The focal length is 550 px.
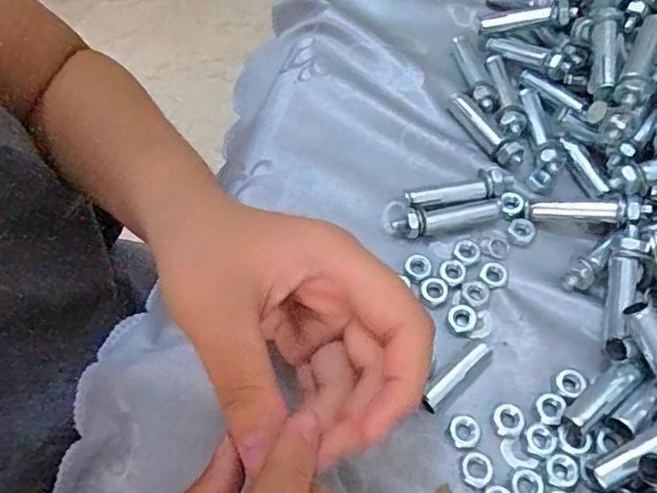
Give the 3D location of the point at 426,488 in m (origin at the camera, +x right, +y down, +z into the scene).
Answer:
(0.040, 0.097, 0.223)

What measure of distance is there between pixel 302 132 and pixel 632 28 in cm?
18.1

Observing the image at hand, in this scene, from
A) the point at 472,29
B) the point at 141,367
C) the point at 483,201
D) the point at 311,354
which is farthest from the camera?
the point at 472,29

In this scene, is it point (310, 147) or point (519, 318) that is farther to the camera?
point (310, 147)

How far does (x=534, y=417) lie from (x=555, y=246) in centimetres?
8.8

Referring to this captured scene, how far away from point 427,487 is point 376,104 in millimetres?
202

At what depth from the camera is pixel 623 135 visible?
0.27m

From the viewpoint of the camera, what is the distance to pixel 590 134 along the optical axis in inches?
11.28

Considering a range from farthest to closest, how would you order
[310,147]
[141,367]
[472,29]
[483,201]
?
[472,29] → [310,147] → [483,201] → [141,367]

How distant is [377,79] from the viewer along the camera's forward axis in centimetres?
32.6

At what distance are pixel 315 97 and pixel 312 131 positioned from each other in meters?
0.02

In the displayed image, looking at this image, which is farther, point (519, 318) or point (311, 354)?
point (519, 318)

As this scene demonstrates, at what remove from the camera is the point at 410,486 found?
0.733 ft

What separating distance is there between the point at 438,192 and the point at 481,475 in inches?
5.30

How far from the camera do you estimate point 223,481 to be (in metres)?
0.17

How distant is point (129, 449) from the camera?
23.6 cm

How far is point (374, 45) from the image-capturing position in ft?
1.09

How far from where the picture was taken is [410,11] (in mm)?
354

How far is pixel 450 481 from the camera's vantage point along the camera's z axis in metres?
0.22

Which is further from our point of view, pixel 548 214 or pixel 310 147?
pixel 310 147

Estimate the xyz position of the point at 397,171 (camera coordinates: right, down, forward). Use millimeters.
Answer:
(37, -40, 295)

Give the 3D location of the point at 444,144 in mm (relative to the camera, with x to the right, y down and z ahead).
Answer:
(64, -56, 303)

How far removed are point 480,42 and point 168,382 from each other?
0.26 meters
